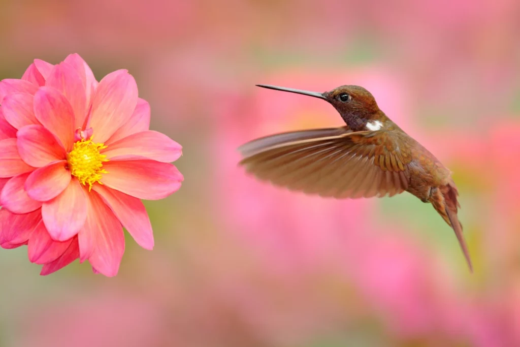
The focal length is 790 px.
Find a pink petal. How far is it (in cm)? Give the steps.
Position in the image: (106, 239)
Opposite edges: (96, 193), (110, 276)
Size in pixels = √((110 − 96)² + (276 − 193)²) = 84 px
Real size ≈ 2.9 cm
Depth = focal length × real size / size in pixels = 790 × 2.9 / 84 = 27.3 cm
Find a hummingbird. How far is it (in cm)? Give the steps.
Position in the image: (354, 159)
Opposite edges: (240, 147), (456, 188)
Size in pixels = √((456 − 240)² + (188 − 147)²) = 220 px
Real size ≈ 8.5 cm
Depth = focal length × real size / size in pixels = 790 × 8.5 / 220 = 30.5 cm
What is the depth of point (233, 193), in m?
0.423
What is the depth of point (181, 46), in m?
0.425
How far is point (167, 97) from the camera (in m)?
0.420
